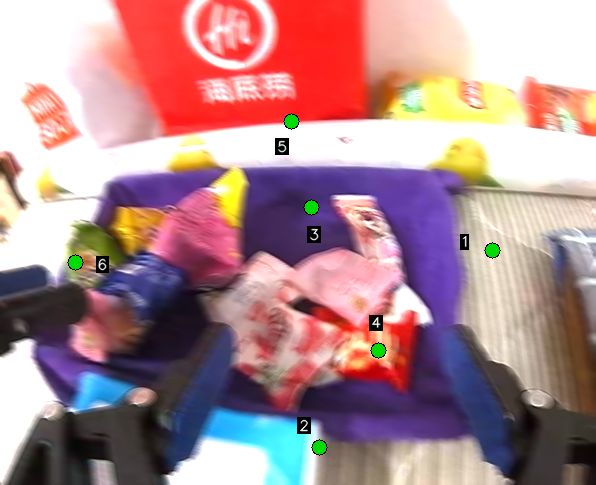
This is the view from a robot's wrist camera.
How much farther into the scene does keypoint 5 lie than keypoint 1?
approximately 2.5 inches
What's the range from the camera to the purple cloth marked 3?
approximately 11.8 inches
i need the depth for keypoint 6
approximately 9.7 inches
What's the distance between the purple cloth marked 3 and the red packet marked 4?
approximately 5.8 inches
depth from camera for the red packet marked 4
approximately 7.7 inches
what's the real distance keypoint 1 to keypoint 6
approximately 14.1 inches
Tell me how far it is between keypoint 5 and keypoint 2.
approximately 11.1 inches
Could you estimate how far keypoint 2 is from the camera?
approximately 5.9 inches
